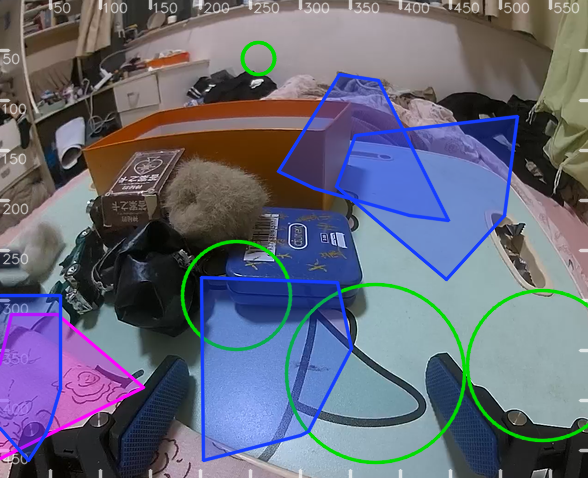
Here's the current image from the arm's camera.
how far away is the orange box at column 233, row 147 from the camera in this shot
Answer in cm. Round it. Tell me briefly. The depth is 17 cm.
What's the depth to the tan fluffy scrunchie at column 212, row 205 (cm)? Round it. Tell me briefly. Roughly 13 cm from the viewpoint.
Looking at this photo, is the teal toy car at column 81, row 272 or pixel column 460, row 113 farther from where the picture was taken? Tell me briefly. I'd go with pixel column 460, row 113.
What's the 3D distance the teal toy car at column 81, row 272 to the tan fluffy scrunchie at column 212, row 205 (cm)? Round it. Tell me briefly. 9 cm
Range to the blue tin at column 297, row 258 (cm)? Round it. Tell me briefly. I'd estimate 14 cm.
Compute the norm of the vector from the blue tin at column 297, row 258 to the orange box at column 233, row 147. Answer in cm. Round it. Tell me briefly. About 9 cm apart.
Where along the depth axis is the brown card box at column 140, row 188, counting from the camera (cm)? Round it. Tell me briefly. Around 15 cm.
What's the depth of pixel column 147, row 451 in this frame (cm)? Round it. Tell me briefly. 6 cm or so.
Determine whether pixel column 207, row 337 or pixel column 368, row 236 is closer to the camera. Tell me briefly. It looks like pixel column 207, row 337 is nearer.
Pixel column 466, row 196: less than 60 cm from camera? Yes.
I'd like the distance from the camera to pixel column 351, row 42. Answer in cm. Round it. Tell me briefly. The depth is 108 cm.
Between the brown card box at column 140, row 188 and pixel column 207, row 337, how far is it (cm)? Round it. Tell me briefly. I'd say 9 cm.
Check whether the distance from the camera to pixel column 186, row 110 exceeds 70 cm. No.
